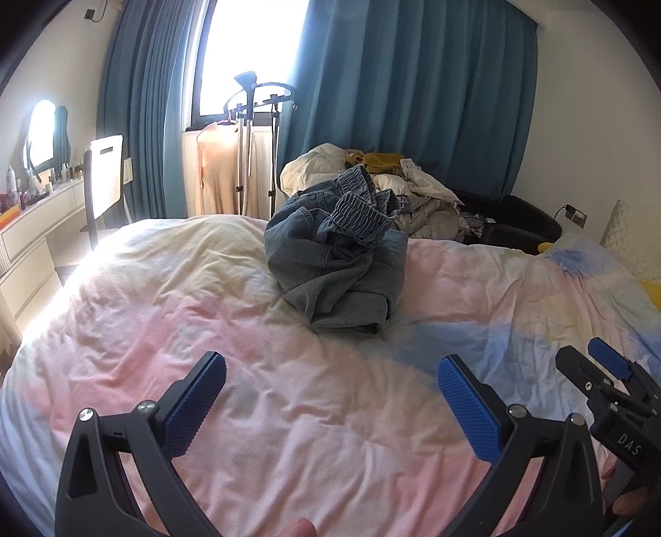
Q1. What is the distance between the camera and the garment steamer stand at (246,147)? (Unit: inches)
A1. The depth is 39.7 in.

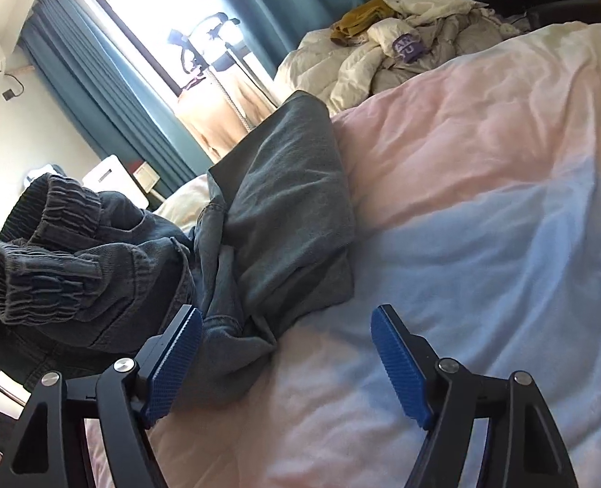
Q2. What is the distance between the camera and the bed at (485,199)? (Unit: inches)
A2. The depth is 7.7 in.

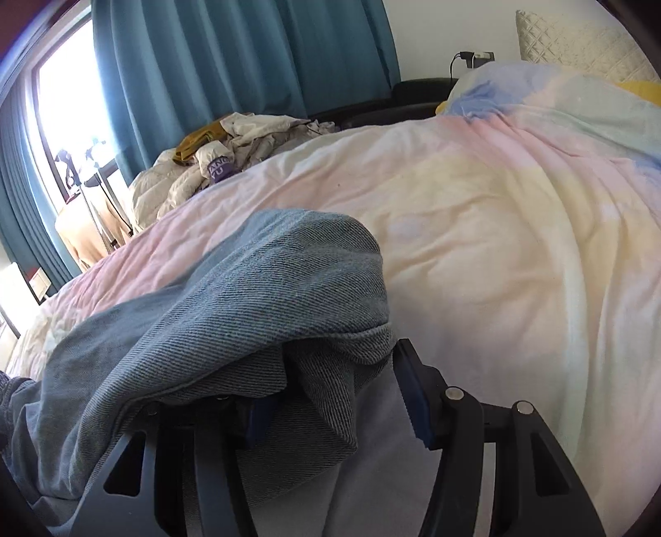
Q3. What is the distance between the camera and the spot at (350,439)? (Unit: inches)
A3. The depth is 3.5 in.

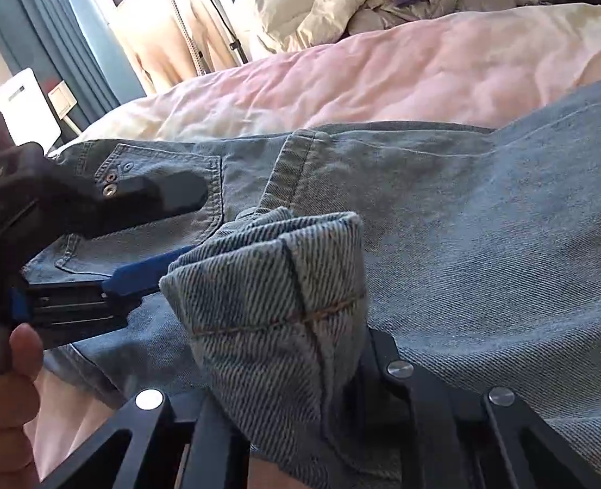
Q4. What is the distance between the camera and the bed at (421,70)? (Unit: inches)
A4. The depth is 12.4 in.

